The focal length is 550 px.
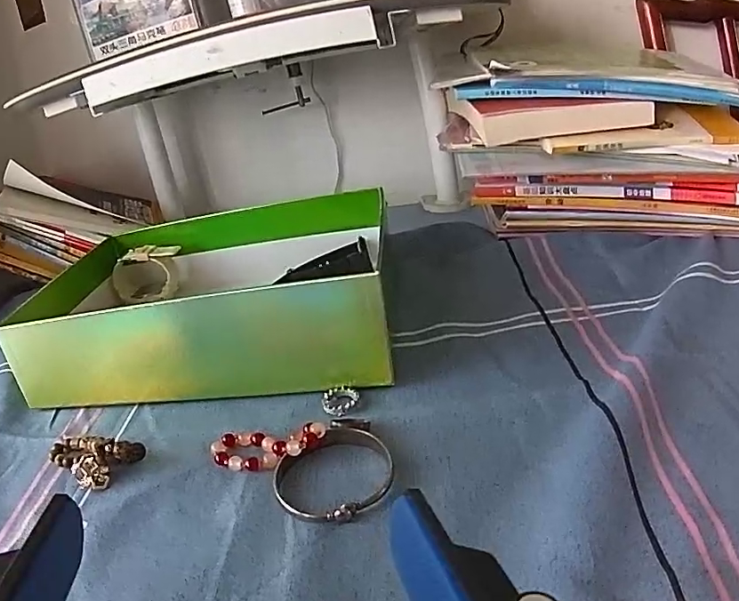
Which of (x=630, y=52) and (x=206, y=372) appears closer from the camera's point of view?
(x=206, y=372)

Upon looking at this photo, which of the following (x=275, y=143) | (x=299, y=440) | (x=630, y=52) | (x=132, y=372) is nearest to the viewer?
(x=299, y=440)

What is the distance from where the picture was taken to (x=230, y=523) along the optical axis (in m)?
0.237

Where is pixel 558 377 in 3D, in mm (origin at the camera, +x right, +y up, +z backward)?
(114, -42, -311)

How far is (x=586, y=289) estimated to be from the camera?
40.3 centimetres

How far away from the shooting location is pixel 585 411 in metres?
0.276

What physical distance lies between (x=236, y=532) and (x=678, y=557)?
200 mm

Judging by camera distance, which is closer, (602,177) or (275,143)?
(602,177)

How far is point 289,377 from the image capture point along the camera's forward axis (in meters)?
0.324

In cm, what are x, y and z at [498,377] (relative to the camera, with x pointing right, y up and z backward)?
(7.8, -4.4, -31.9)

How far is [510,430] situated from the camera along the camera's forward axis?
0.275 meters

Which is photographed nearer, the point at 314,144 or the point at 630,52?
the point at 630,52

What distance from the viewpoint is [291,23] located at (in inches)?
14.74

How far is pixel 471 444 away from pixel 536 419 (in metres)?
0.040

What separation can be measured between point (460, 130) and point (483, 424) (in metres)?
0.341

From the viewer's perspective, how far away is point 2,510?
24.9 centimetres

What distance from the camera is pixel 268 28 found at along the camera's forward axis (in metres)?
0.376

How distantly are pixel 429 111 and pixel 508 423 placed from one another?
0.431m

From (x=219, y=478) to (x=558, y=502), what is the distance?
17.1 cm

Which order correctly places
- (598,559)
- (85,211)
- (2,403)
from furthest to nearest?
(85,211) → (2,403) → (598,559)

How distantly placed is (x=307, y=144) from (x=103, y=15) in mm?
306

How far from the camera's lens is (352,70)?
2.124 ft

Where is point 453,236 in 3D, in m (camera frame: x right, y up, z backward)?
(0.083, 0.063, -0.529)
